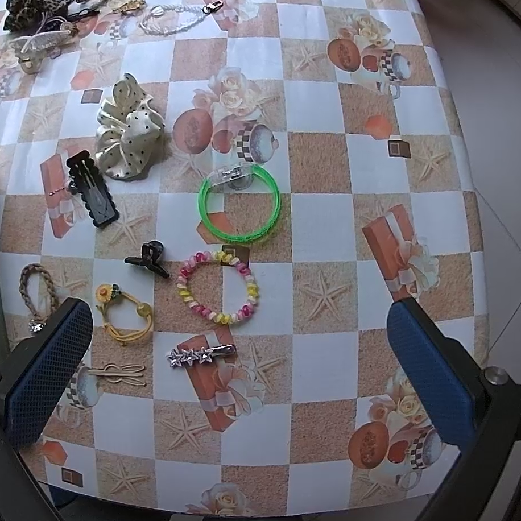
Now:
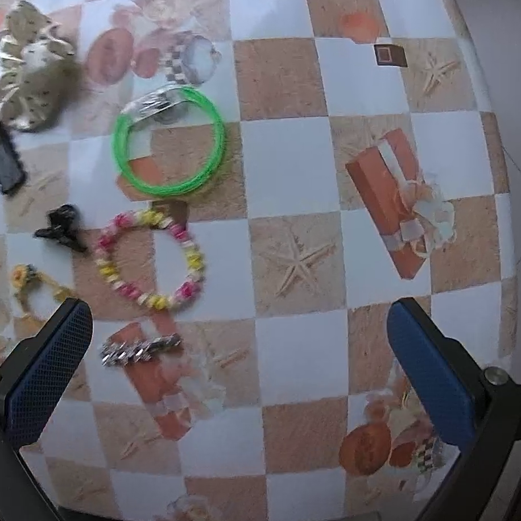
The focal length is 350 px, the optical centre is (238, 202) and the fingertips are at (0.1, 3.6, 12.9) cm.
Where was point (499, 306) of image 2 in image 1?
[473, 335]
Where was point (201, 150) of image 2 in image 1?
[261, 212]
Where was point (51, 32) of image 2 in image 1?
[148, 104]
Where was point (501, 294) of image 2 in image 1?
[474, 326]
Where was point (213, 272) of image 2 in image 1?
[265, 300]
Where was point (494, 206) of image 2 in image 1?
[470, 261]
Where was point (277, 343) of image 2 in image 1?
[307, 354]
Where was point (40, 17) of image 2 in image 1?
[139, 89]
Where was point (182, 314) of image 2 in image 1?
[238, 330]
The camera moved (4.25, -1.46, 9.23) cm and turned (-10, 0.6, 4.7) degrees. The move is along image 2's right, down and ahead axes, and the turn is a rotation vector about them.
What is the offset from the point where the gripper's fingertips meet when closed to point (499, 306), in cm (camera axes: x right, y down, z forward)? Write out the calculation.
Match in image 1: (473, 335)
Lens distortion: too large to triangulate
Estimated depth ≈ 20.7 cm
Right of the camera ≈ 20.2 cm
Down from the camera ≈ 8.1 cm
From the fingertips = (right, down, depth) - fingertips = (20.2, 8.1, 20.7) - (0.1, 3.6, 12.9) = (20.1, 4.5, 7.8) cm
If I closed now, would that point be between the fingertips? no
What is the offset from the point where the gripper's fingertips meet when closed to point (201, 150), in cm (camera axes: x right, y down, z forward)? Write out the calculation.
Match in image 1: (261, 212)
Lens distortion: small
Without the rotation = (261, 212) rotated by (10, -0.6, -4.7) degrees = (256, 149)
Parallax in x = 256 - 201 = 55 px
Pixels from centre = 256 - 238 = 18 px
Depth = (focal length × move right - pixels from centre × move ahead) / parallax = (350 × 4.25 - 18 × 9.23) / 55 = (1487.5 - 166.14) / 55 = 1321.36 / 55 = 24.0 cm
Right of the camera = (x - centre x) × depth / focal length = (201 - 238) × 24.0 / 350 = -2.5 cm
Down from the camera = (y - centre y) × depth / focal length = (150 - 202) × 24.0 / 350 = -3.6 cm
From the fingertips = (right, down, depth) - fingertips = (-2.5, -3.6, 24.0) - (0.1, 3.6, 12.9) = (-2.6, -7.2, 11.1) cm
If I closed now, would that point be between the fingertips? no
